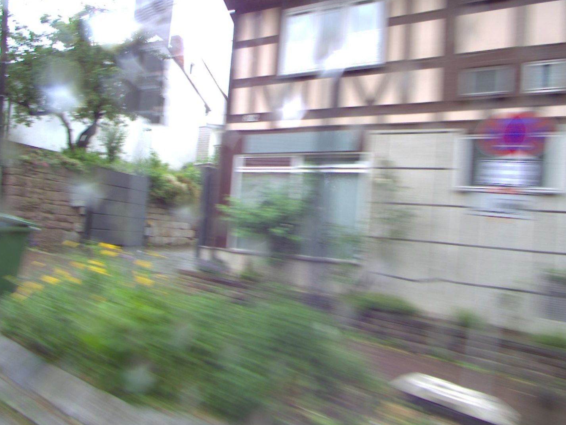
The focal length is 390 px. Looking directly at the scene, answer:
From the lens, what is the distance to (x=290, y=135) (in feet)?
23.3

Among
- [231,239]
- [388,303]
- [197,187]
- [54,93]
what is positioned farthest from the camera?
[197,187]

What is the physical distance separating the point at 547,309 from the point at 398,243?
211cm

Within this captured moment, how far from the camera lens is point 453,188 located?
19.5ft

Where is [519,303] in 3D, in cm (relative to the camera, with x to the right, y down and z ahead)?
(331, 122, 550)

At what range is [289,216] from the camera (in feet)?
22.0

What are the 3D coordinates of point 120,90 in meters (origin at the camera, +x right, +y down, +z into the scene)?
(-1.39, -0.99, 3.32)

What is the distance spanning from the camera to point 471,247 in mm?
5590

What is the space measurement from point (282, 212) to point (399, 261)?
2024 mm

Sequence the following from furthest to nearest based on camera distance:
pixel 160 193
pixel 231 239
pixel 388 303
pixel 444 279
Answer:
pixel 160 193 → pixel 231 239 → pixel 444 279 → pixel 388 303

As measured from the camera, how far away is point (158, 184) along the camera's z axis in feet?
44.4

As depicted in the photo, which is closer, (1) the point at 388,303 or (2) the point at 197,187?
(1) the point at 388,303

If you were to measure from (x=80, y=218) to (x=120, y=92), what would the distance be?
30.9 feet

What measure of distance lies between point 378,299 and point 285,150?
10.0 feet

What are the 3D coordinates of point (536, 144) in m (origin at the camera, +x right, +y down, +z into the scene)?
(2.16, -0.55, 3.40)

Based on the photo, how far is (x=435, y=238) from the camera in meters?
6.01

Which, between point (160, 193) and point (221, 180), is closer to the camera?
point (221, 180)

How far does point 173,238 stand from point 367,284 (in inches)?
388

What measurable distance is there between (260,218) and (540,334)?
4251 millimetres

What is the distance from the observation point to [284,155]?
724 centimetres

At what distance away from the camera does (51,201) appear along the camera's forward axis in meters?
10.7

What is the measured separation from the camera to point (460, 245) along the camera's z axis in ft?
18.6

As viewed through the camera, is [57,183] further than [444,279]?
Yes
